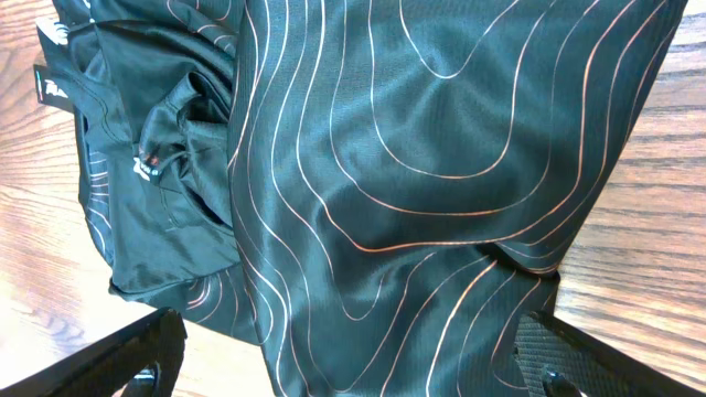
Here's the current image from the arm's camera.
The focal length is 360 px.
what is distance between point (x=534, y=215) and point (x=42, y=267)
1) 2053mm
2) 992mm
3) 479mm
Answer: 3
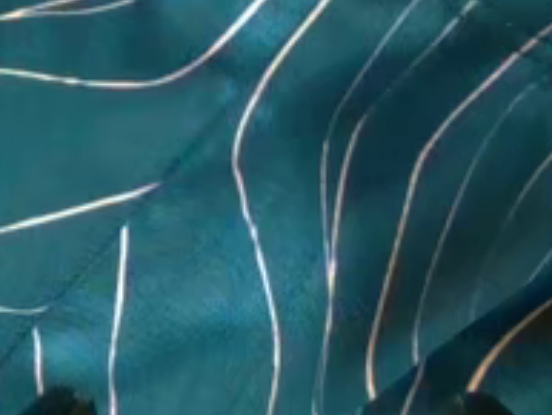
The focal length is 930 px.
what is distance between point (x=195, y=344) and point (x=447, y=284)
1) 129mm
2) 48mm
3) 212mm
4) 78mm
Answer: 2
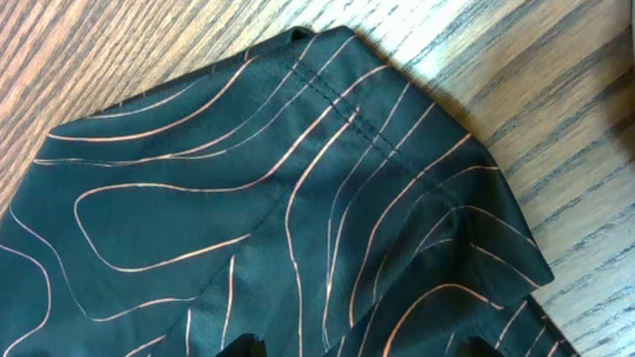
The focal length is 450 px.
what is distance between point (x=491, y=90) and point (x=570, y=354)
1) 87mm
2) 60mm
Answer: 1
